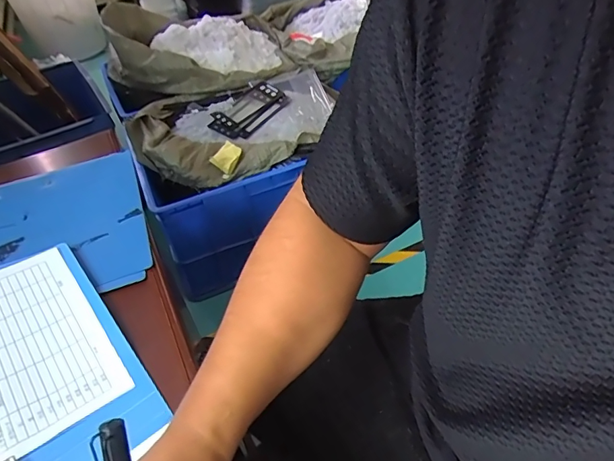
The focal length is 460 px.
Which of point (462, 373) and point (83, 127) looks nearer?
point (462, 373)

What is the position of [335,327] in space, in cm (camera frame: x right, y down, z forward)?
(2.3, 7.9, 36.9)

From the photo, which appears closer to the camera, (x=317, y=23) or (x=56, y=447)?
(x=56, y=447)

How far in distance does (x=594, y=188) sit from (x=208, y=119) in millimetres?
1125

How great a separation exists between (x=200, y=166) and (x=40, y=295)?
69.9cm

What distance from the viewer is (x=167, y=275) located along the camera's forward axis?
46.84 inches

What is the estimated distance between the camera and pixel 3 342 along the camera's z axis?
1.384 ft

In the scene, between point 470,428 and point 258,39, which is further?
point 258,39

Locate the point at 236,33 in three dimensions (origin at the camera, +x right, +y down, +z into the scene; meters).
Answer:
(-0.235, -0.657, 1.521)

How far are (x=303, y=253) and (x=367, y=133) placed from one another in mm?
107

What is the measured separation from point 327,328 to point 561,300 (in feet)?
0.578

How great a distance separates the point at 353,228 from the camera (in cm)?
35.8

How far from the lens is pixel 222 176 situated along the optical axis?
112.9 cm

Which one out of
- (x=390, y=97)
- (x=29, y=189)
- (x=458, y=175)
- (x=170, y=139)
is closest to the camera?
(x=458, y=175)

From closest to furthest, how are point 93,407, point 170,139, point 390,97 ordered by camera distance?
point 390,97
point 93,407
point 170,139

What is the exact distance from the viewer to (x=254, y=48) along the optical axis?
152.4 centimetres

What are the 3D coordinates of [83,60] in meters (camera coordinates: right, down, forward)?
(-1.209, -0.914, 2.450)

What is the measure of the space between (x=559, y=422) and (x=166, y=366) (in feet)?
1.060

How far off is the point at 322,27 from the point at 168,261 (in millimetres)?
1042

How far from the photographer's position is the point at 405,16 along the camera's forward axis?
24.2 centimetres

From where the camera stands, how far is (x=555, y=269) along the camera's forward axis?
0.227m

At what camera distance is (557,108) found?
0.207m

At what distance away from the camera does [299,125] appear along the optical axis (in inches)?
47.91
